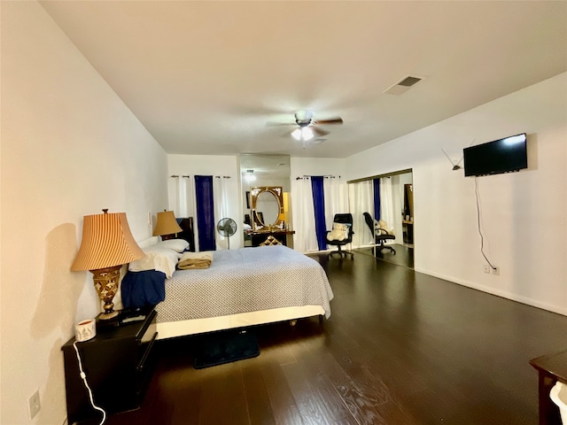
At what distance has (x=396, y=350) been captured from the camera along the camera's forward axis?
2.13 m

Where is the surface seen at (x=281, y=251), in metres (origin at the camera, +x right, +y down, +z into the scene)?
(-0.03, 0.54, 3.38)

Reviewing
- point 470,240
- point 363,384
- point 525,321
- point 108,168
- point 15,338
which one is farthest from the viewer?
point 470,240

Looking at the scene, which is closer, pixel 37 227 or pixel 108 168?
pixel 37 227

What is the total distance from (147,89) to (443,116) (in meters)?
3.86

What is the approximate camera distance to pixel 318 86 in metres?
2.47

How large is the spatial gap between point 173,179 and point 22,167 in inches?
167

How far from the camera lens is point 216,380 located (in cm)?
184

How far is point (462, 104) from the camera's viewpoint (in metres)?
3.13

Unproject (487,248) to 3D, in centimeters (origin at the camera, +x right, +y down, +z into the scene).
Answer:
(275, 48, 330)

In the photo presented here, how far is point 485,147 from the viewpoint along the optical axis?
3207 mm

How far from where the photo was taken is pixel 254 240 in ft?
18.2

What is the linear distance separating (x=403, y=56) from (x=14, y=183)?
268 centimetres

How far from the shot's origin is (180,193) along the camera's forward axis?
5293 mm

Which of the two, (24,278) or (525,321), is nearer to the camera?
(24,278)

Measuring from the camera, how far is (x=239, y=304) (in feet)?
7.68

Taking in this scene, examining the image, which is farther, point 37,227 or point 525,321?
point 525,321

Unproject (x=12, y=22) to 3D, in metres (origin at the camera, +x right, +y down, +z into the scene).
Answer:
(-1.32, -0.93, 1.19)

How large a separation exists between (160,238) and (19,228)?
2765 millimetres

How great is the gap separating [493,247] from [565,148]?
1.33 meters

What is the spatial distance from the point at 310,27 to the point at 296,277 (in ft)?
6.92

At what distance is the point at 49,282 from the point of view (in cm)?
134

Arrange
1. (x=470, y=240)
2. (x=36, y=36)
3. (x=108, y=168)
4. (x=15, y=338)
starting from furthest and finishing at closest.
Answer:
(x=470, y=240), (x=108, y=168), (x=36, y=36), (x=15, y=338)
